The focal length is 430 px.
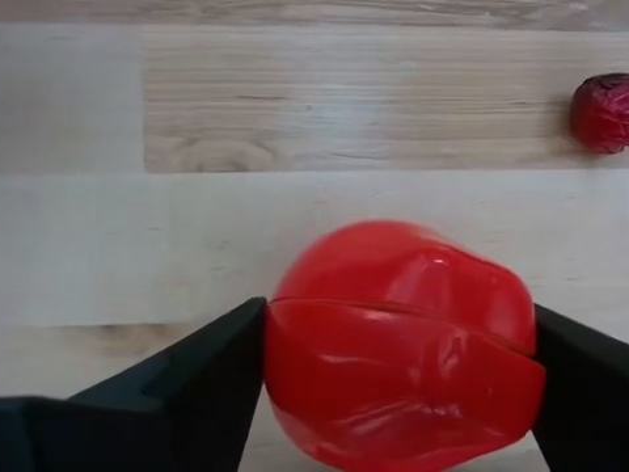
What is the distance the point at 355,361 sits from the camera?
0.075m

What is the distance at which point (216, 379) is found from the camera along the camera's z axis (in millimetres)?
74

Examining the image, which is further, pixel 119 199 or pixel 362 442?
pixel 119 199

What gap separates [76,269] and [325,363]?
0.087m

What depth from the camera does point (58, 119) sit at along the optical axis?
126mm

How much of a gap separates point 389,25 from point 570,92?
6.0 centimetres

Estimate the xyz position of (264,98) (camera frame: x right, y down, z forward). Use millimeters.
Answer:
(-15, -40, 126)

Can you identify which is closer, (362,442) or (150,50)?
(362,442)

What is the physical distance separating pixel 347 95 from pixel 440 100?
0.028m

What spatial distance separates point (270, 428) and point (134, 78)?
11.0cm

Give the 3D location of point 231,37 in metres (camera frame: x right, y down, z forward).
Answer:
(-0.024, -0.058, 0.126)

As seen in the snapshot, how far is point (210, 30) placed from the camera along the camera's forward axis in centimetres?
12.6

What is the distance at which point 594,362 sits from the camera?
67 millimetres

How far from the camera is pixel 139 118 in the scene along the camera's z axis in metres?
0.126

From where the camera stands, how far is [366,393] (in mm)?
74

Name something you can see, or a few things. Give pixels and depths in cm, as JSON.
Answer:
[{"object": "glossy red toy fruit", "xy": [401, 344], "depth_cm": 7.4}, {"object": "small dark cherry", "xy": [616, 112], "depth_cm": 11.3}]

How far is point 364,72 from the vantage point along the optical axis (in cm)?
12.6
